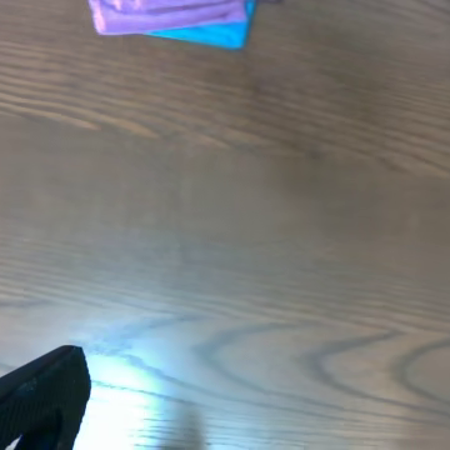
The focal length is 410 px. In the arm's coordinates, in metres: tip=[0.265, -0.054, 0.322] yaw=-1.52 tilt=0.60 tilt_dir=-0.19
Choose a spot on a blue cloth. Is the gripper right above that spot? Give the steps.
Blue cloth: at (228, 35)
Going straight down, the gripper lands at: (218, 298)
Gap right in the image ≈ 0.001 m
Gap up in the image ≈ 0.277 m
Image right, in the arm's axes = (cos(yaw), sin(yaw)) = (cos(-1.52), sin(-1.52)) = (0.051, -0.999)
Image up, in the arm's axes = (-sin(yaw), cos(yaw)) = (0.999, 0.051)
Move = gap right × image right + gap up × image up = 0.001 × (0.051, -0.999) + 0.277 × (0.999, 0.051) = (0.277, 0.013) m
Goal = tip + move = (0.265, -0.054) + (0.277, 0.013) = (0.542, -0.041) m
Length of the move = √(0.277² + 0.013²) = 0.277 m
Lined up (within 0.02 m)? 0.277 ≥ 0.02, so no
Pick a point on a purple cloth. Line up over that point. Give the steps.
Purple cloth: at (166, 19)
Going straight down, the gripper lands at: (218, 298)
Gap right in the image ≈ -0.061 m
Gap up in the image ≈ 0.275 m
Image right, in the arm's axes = (cos(yaw), sin(yaw)) = (cos(-1.52), sin(-1.52)) = (0.051, -0.999)
Image up, in the arm's axes = (-sin(yaw), cos(yaw)) = (0.999, 0.051)
Move = gap right × image right + gap up × image up = -0.061 × (0.051, -0.999) + 0.275 × (0.999, 0.051) = (0.272, 0.075) m
Goal = tip + move = (0.265, -0.054) + (0.272, 0.075) = (0.537, 0.021) m
Length of the move = √(0.272² + 0.075²) = 0.282 m
Already lined up (within 0.02 m)? 0.282 ≥ 0.02, so no
